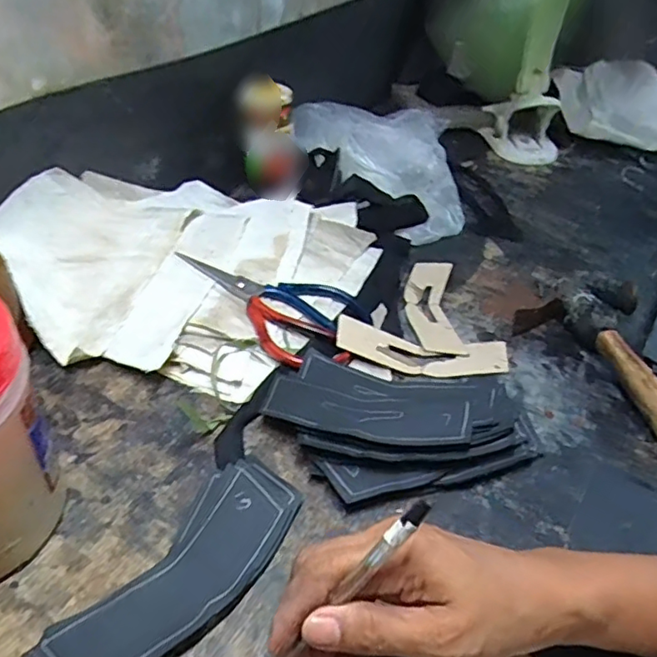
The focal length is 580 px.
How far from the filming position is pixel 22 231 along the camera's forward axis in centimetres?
51.9

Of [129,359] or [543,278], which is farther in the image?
[543,278]

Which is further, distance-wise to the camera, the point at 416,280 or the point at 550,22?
the point at 550,22

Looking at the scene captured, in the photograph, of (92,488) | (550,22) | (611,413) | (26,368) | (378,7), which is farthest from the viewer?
(378,7)

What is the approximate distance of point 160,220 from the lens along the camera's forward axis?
572 mm

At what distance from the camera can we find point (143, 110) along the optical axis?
0.582m

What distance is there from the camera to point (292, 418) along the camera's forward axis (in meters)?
0.403

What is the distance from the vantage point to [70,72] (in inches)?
20.34

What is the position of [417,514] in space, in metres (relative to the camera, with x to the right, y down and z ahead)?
(0.036, 0.076, 0.234)

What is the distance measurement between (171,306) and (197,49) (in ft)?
1.006

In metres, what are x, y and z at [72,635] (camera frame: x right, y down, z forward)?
(-0.136, 0.163, 0.307)

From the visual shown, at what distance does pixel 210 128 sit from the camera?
0.683 meters

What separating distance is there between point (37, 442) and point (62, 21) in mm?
373

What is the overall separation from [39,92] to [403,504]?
0.457 m

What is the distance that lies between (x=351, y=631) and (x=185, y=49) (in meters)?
0.581

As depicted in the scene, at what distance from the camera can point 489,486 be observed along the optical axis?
393 mm

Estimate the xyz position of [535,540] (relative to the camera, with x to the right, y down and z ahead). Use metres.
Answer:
(0.131, 0.134, 0.364)

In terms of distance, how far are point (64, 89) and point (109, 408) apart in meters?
0.291

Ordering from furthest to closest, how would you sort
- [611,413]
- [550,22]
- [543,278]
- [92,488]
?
1. [550,22]
2. [543,278]
3. [611,413]
4. [92,488]

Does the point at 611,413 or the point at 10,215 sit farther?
the point at 10,215

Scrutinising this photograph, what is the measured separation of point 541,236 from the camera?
63.9cm

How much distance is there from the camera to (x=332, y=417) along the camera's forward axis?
40.1cm

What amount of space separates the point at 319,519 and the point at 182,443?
0.382 ft
